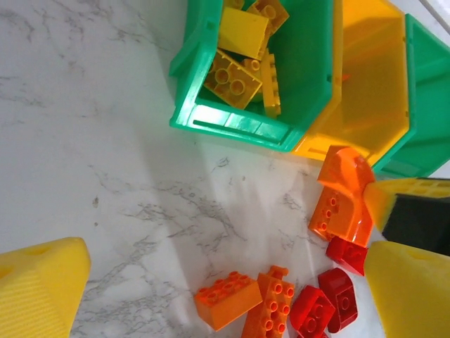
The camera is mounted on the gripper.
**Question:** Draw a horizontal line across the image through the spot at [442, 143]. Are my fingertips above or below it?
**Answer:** The fingertips appear below the spot at [442, 143] in the image.

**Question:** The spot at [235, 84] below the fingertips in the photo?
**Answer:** No.

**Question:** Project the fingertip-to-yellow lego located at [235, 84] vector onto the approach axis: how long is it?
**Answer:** 0.175 meters ahead.

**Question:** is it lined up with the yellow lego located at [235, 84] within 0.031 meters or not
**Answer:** yes

